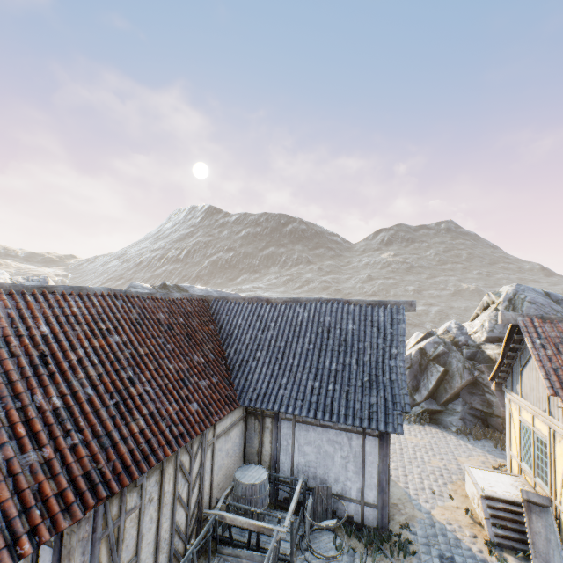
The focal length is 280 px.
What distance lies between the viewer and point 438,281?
74750 millimetres

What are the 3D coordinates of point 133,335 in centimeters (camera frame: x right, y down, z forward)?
(-362, 132, 687)

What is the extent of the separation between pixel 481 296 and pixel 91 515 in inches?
3052

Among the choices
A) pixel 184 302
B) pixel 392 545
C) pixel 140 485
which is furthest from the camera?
pixel 184 302

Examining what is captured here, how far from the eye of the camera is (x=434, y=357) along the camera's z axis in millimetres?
16125

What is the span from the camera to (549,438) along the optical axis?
24.9 feet

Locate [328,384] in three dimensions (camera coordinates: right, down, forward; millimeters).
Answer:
(1302, 2860, 7789)

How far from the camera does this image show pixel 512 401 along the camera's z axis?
9.76m

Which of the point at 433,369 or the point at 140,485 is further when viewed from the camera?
the point at 433,369

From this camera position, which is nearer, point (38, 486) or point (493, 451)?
point (38, 486)

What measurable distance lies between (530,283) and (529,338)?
287ft

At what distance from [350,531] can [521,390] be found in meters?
7.00

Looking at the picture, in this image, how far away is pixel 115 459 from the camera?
14.7 ft

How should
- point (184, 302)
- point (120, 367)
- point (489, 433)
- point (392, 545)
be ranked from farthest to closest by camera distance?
point (489, 433) > point (184, 302) > point (392, 545) > point (120, 367)

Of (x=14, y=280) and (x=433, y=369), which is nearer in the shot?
(x=433, y=369)

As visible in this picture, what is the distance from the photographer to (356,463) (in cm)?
766

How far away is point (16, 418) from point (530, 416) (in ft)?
40.9

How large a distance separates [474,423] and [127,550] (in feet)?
50.5

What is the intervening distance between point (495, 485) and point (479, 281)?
82.3m

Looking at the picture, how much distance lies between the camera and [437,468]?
1047cm

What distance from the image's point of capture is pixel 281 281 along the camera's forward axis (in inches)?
3132

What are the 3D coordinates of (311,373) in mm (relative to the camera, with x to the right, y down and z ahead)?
(878, 2658, 8141)

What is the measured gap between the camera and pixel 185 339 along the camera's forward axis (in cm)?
834
